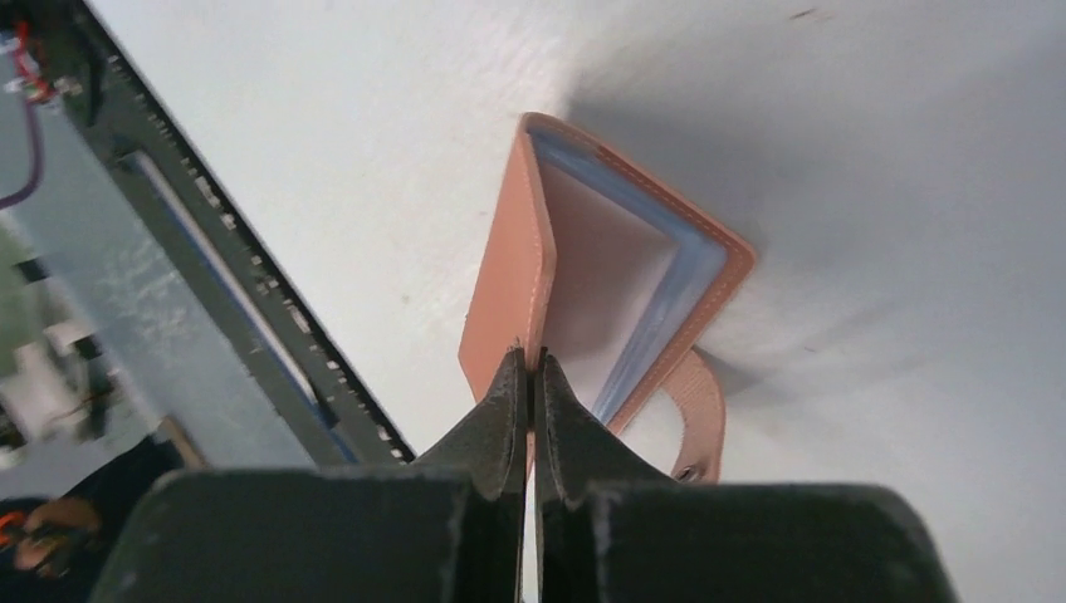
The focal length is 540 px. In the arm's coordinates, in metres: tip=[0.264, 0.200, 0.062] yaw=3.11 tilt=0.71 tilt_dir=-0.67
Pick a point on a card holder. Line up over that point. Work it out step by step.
Card holder: at (616, 269)
Going straight down, the gripper lands at: (602, 305)
Error right in the picture ≈ 0.003 m
Error up in the picture ≈ 0.012 m
Picture right, in the arm's axes = (cos(yaw), sin(yaw)) = (cos(3.11), sin(3.11)) = (-1.000, 0.032)
Picture up, in the arm's axes = (-sin(yaw), cos(yaw)) = (-0.032, -1.000)
Move = error right × picture right + error up × picture up = 0.003 × (-1.000, 0.032) + 0.012 × (-0.032, -1.000) = (-0.003, -0.012) m
Goal = tip + move = (0.264, 0.200) + (-0.003, -0.012) = (0.261, 0.188) m
Distance to move = √((-0.003)² + (-0.012)²) = 0.012 m
Lined up already (within 0.02 m)? 0.012 < 0.02, so yes
